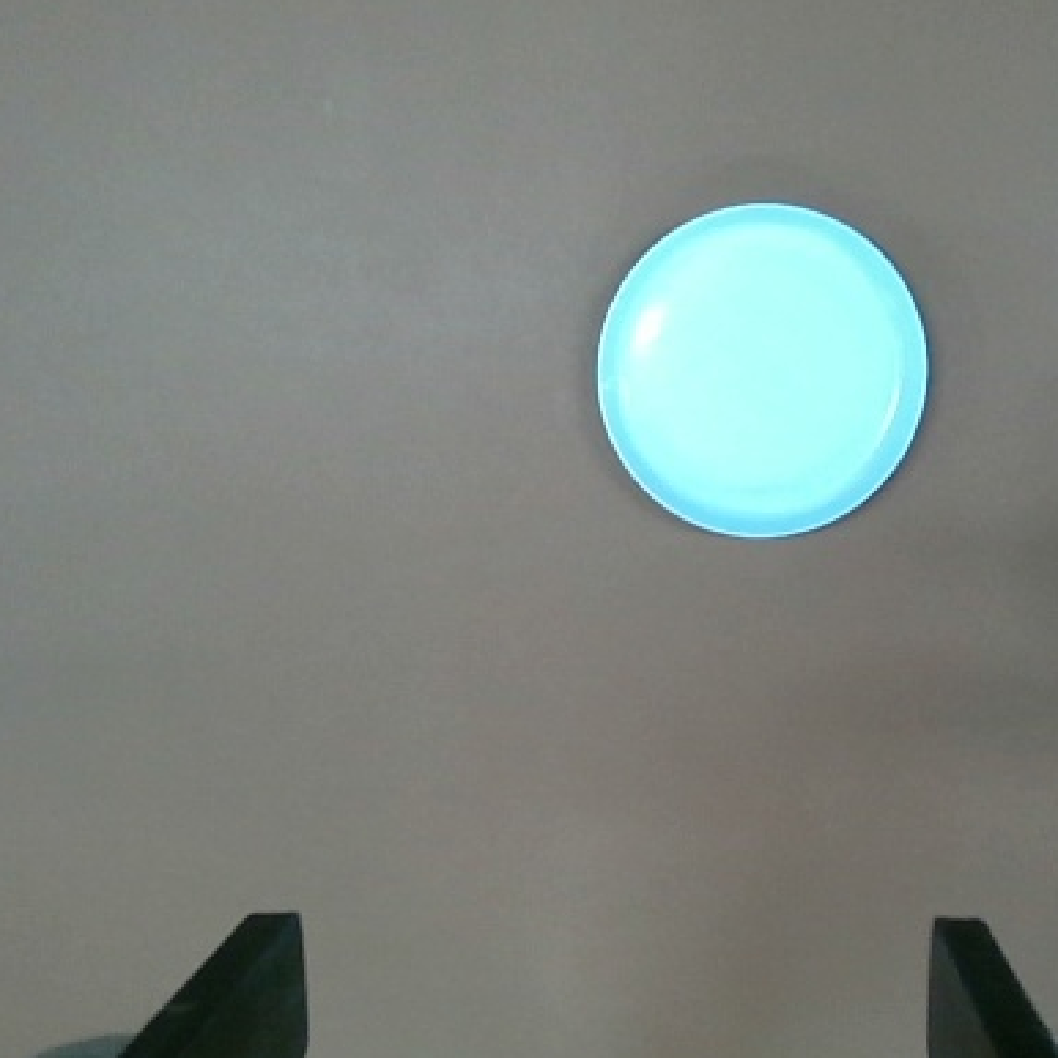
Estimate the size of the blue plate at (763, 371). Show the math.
Real span ≈ 18.6 cm
Opposite edges: (761, 204), (761, 535)
Span in the image = 535 − 204 = 331 px
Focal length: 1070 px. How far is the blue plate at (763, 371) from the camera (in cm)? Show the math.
Distance from the camera = focal length × real span ÷ span in the image = 1070 × 18.6 ÷ 331 = 60.1 cm
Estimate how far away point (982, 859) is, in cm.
66.1
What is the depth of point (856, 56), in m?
0.58
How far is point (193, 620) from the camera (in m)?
0.66
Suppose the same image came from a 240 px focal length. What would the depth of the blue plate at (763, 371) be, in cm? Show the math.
Distance from the camera = focal length × real span ÷ span in the image = 240 × 18.6 ÷ 331 = 13.5 cm
